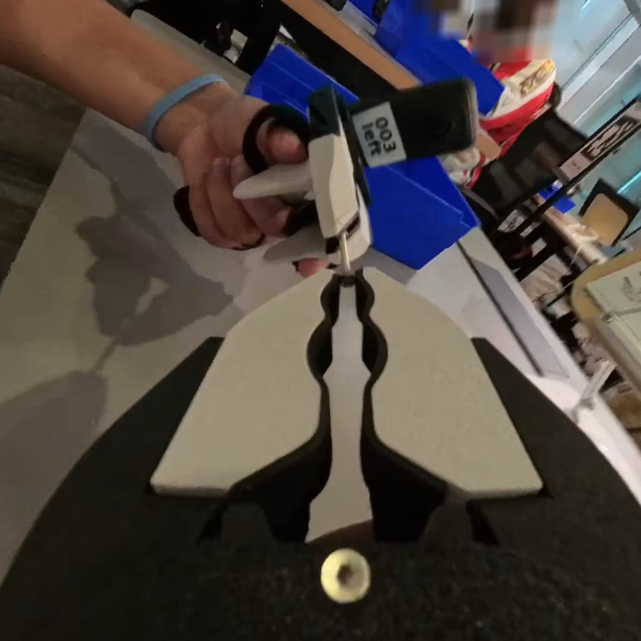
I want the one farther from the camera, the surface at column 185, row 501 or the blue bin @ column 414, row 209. The blue bin @ column 414, row 209
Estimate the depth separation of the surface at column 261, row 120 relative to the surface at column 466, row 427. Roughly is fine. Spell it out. Fourteen centimetres
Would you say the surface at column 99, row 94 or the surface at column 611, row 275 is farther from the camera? The surface at column 611, row 275
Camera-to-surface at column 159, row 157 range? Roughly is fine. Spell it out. Thirty-seven centimetres
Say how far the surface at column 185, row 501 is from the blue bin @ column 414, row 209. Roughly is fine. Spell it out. Forty-four centimetres
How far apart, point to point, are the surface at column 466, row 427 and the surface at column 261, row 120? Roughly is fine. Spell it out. Twenty centimetres
